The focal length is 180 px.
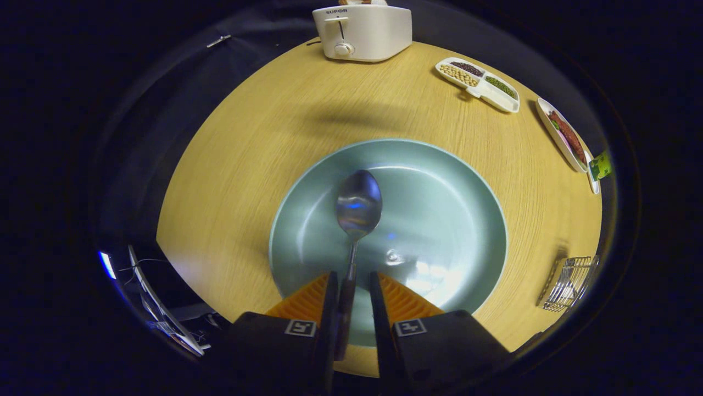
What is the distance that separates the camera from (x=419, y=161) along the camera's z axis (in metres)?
0.160

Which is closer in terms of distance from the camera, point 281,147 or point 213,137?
point 281,147

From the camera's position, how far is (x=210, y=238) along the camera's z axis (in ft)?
0.616

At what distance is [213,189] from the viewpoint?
0.204m

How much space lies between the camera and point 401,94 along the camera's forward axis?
20.2cm

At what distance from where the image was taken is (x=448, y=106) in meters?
0.187

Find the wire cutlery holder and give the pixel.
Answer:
[571, 284]

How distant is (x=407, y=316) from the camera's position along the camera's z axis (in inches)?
3.02

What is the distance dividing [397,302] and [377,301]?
0.044 feet

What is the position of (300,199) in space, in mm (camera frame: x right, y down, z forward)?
(-49, -5, 155)

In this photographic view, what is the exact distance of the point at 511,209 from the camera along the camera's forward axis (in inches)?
5.72

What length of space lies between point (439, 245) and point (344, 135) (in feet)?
0.548

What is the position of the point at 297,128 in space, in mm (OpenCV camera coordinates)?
(-75, -114, 205)

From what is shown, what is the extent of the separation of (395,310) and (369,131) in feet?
0.647

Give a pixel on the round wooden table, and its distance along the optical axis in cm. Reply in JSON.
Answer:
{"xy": [247, 154], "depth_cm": 20.7}

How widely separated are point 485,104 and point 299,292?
357 mm

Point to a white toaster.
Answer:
(362,30)

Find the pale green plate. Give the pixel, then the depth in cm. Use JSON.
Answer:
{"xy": [455, 220], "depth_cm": 14.8}

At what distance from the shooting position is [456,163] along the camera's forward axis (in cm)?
14.1

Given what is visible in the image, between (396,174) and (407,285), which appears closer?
(407,285)

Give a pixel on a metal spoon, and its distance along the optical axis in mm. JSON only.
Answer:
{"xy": [358, 206], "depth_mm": 151}

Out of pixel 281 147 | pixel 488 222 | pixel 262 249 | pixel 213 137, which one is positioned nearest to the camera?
pixel 488 222
